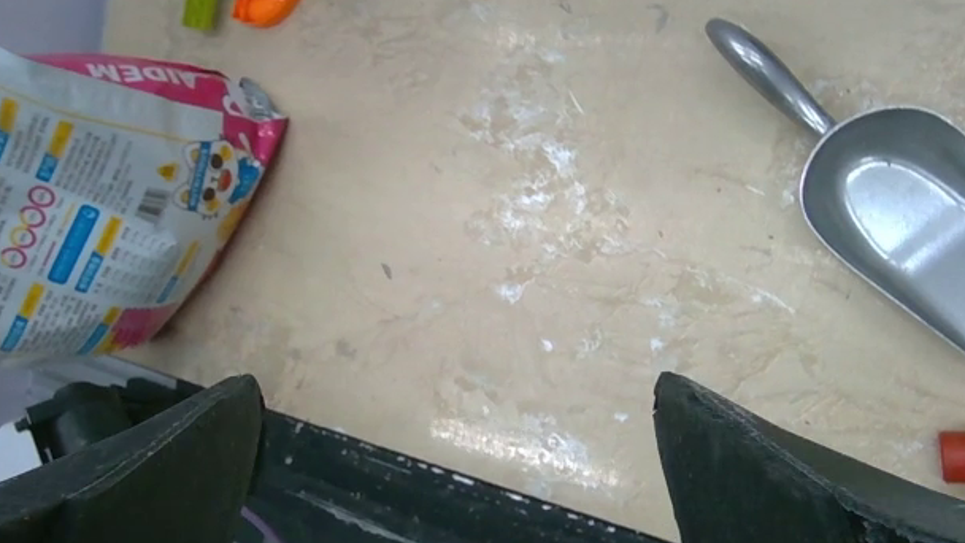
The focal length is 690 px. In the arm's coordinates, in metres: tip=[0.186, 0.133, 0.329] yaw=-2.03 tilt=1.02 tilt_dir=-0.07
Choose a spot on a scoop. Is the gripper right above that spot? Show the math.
Scoop: at (915, 213)
Going straight down, the gripper lands at: (734, 391)
Error right in the picture ~ 0.097 m
Error up in the picture ~ 0.094 m
Picture right, in the arm's axes = (cos(yaw), sin(yaw)) = (cos(-2.03), sin(-2.03)) = (-0.443, -0.896)
Picture up, in the arm's axes = (-sin(yaw), cos(yaw)) = (0.896, -0.443)
Move = error right * picture right + error up * picture up = 0.097 * (-0.443, -0.896) + 0.094 * (0.896, -0.443) = (0.041, -0.129) m
New position = tip + move = (0.186, 0.133) + (0.041, -0.129) = (0.227, 0.004) m
Length of the move = sqrt(0.041**2 + (-0.129)**2) = 0.135 m
Lined up (within 0.02 m)? 0.135 >= 0.02, so no
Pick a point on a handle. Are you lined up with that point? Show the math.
Handle: at (746, 54)
Going straight down, the gripper lands at: (734, 391)
Error right in the picture ~ 0.024 m
Error up in the picture ~ 0.184 m
Picture right, in the arm's axes = (cos(yaw), sin(yaw)) = (cos(-2.03), sin(-2.03)) = (-0.443, -0.896)
Picture up, in the arm's axes = (-sin(yaw), cos(yaw)) = (0.896, -0.443)
Move = error right * picture right + error up * picture up = 0.024 * (-0.443, -0.896) + 0.184 * (0.896, -0.443) = (0.154, -0.103) m
New position = tip + move = (0.186, 0.133) + (0.154, -0.103) = (0.340, 0.030) m
Length of the move = sqrt(0.154**2 + (-0.103)**2) = 0.185 m
Lined up (within 0.02 m)? 0.185 >= 0.02, so no
